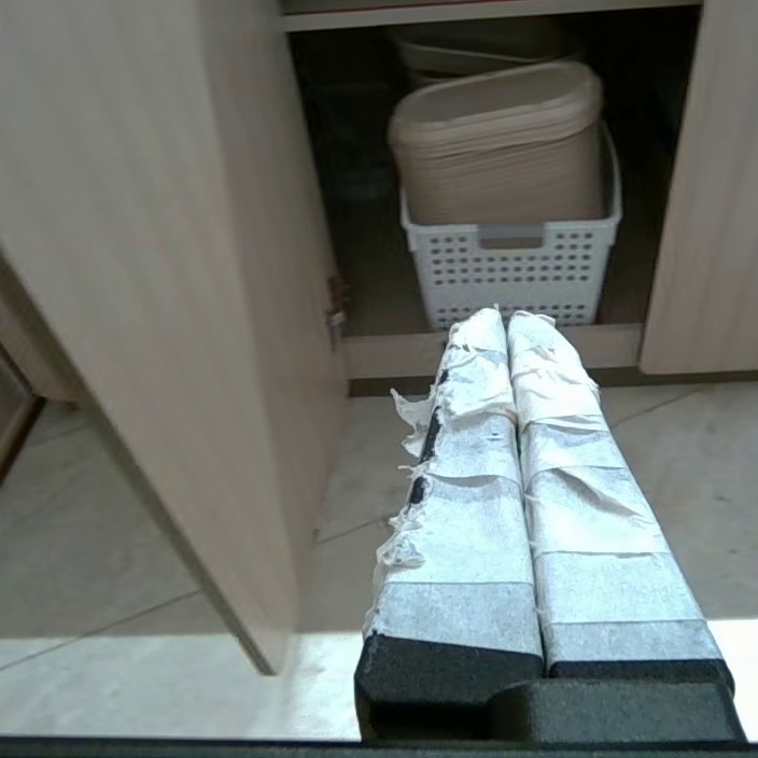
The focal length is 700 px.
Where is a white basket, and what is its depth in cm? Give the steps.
Location: (509, 267)
Edge pixels: (418, 279), (618, 224)
Apparent size = √((618 - 418)² + (279 - 224)²) = 207 px
Actual size ≈ 24.9 cm
Distance from the camera = focal length · actual size / apparent size = 700 · 24.9 / 207 = 84.2 cm
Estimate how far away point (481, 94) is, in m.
0.786
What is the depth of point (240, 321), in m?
0.575
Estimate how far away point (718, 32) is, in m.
0.613
